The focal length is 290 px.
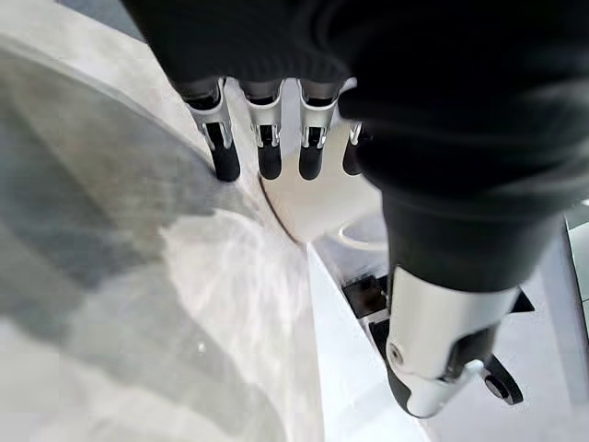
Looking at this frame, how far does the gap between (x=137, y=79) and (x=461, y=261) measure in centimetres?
13.8

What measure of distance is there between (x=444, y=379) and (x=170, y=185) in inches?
4.63

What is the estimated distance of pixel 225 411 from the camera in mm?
87

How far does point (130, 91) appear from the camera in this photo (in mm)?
110

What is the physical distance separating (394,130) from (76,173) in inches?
3.02

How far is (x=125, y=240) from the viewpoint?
7.8cm

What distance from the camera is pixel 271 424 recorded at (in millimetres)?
103

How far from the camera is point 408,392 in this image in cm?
10.4

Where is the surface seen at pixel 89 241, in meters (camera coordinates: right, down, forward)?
(-0.050, 0.001, 0.068)

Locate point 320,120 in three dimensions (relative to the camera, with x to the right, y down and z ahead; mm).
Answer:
(9, -54, 130)

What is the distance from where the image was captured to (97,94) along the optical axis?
92 millimetres

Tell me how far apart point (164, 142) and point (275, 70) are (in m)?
0.07

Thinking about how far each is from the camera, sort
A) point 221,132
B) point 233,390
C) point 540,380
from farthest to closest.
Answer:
point 540,380 > point 221,132 > point 233,390

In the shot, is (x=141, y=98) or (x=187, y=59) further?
(x=141, y=98)

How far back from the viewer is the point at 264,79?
72 mm

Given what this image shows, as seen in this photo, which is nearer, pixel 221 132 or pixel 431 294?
pixel 431 294

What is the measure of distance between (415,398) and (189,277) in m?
0.09

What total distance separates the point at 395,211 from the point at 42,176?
3.09 inches

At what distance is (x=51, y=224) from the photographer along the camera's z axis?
0.06 meters

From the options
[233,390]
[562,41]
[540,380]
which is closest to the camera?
[562,41]

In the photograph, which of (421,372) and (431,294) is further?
(421,372)

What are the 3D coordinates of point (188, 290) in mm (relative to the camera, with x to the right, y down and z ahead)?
(-36, 17, 93)

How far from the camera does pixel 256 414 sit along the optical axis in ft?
0.32
